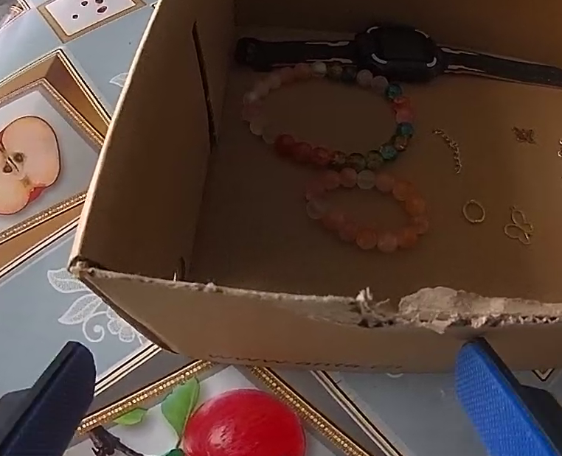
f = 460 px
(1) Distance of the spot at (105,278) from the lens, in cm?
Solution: 8.9 cm
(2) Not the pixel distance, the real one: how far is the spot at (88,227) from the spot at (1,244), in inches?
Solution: 6.3 in
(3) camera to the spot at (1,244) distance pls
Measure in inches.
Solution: 8.3 in
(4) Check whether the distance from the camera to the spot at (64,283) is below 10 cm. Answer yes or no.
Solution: no
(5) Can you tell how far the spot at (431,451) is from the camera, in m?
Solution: 0.177 m
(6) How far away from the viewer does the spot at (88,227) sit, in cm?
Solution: 9.3 cm
